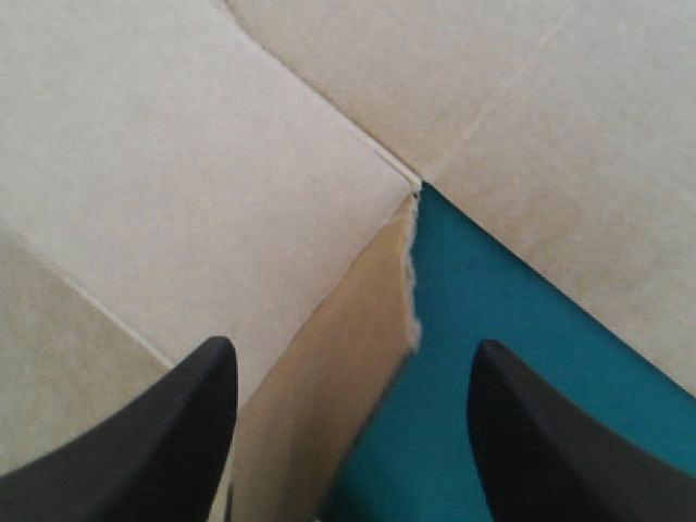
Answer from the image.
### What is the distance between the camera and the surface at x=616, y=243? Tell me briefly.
Maybe 0.148 m.

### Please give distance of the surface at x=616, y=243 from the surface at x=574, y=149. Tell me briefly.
My estimate is 0.028 m.

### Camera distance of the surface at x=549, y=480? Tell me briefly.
The depth is 0.079 m.

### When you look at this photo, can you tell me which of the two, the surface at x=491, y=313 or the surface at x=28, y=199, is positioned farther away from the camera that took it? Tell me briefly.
It's the surface at x=28, y=199.

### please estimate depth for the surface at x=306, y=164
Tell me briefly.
Looks like 0.168 m.

